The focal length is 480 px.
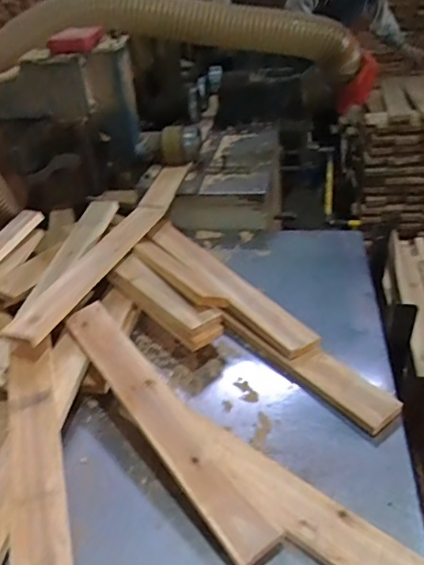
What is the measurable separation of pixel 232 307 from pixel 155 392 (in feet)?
0.923

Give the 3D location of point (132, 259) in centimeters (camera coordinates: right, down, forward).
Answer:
(-17.6, -5.2, 105.9)

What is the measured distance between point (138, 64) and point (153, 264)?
3.662 feet

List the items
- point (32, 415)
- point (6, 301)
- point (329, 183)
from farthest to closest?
point (329, 183), point (6, 301), point (32, 415)

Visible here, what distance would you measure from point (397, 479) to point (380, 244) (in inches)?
25.10

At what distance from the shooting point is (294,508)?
0.639 meters

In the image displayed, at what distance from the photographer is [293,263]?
46.45 inches

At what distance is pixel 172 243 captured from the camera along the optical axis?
3.855 feet

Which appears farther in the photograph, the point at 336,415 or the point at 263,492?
the point at 336,415

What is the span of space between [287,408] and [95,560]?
0.365 metres

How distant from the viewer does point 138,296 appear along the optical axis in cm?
98.2

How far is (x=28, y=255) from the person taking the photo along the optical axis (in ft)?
3.719

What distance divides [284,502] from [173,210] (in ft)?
2.914

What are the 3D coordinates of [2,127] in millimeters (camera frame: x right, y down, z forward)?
(-651, -484, 1466)

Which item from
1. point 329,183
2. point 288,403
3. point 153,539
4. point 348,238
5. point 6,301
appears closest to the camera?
point 153,539

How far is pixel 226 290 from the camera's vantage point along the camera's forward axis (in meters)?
1.016

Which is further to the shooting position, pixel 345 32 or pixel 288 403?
pixel 345 32

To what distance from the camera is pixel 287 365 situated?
885mm

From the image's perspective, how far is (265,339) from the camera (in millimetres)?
918

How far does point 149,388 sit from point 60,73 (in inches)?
35.23

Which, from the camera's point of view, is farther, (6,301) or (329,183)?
(329,183)

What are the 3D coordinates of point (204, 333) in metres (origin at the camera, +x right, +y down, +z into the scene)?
(-0.014, 0.091, 0.860)

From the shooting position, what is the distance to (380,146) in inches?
78.37
